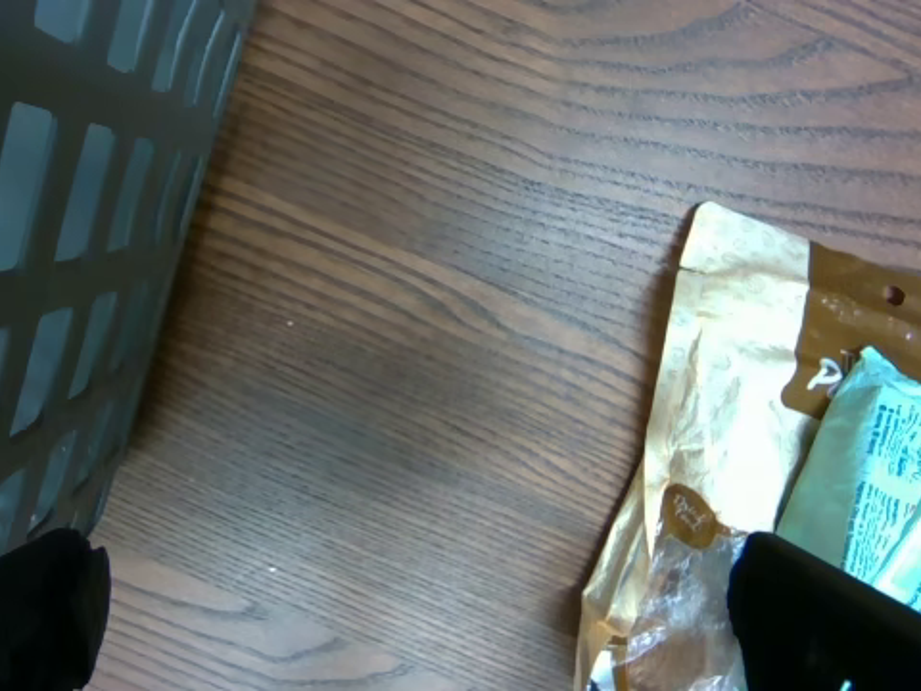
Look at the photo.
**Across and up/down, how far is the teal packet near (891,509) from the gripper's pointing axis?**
right by 155 millimetres, then down by 58 millimetres

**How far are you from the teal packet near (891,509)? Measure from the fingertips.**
184 millimetres

